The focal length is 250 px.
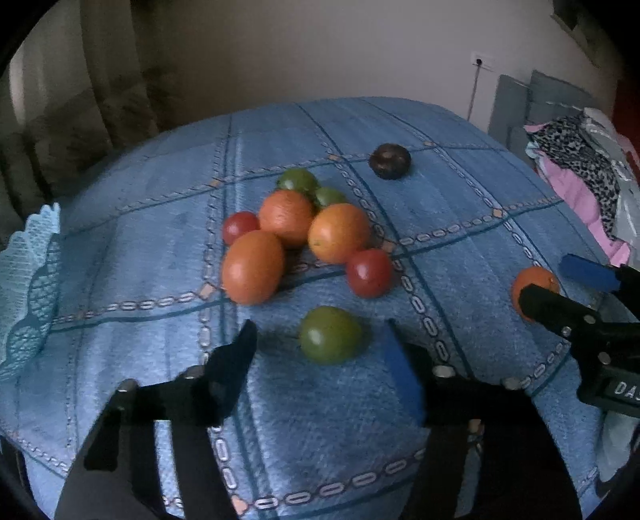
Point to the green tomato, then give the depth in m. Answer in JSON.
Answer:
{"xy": [330, 334], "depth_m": 0.107}

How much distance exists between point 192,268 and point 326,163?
0.166 m

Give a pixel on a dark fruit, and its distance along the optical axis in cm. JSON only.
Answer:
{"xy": [389, 161], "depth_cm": 21.1}

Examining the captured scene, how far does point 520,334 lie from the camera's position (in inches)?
4.60

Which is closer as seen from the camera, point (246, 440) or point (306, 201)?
point (246, 440)

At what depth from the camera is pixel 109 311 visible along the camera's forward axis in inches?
5.12

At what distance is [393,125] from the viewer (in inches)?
12.04

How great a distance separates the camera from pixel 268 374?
0.379ft

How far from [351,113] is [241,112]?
0.698 feet

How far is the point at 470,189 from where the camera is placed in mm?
208

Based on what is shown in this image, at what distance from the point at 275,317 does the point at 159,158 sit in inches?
11.95

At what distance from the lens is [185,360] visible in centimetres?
11.8

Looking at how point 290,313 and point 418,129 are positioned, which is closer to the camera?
point 290,313

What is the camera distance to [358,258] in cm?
13.4

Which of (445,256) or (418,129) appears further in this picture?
(418,129)

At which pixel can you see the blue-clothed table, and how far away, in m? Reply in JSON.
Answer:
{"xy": [460, 207], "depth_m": 0.193}

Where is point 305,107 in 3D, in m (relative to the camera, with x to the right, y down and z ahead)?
(-0.023, -0.284, 0.388)

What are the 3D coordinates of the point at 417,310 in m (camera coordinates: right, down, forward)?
(0.060, 0.029, 0.137)

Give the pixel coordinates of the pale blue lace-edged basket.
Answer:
[23,288]

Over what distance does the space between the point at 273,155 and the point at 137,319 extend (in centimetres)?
21.4

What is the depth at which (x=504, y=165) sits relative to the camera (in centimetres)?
24.7
